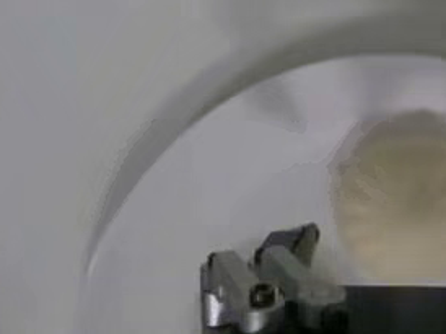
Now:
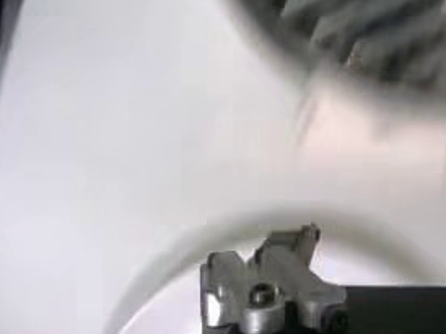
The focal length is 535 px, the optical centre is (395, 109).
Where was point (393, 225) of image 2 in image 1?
out of view
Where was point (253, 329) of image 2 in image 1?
on the gripper
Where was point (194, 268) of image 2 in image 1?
[208, 122]
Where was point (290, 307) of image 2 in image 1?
on the gripper
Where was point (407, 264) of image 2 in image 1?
out of view
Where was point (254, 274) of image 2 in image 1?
on the gripper
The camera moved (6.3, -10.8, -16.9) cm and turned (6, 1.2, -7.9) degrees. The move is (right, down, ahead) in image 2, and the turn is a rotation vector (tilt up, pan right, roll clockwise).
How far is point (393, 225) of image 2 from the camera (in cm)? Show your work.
Same point in image 1: out of view, so can't triangulate
Depth by eye ≈ 47.6 cm
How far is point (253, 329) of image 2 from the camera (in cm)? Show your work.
Same point in image 1: it moves with the camera, so can't triangulate
Depth by eye ≈ 14.1 cm
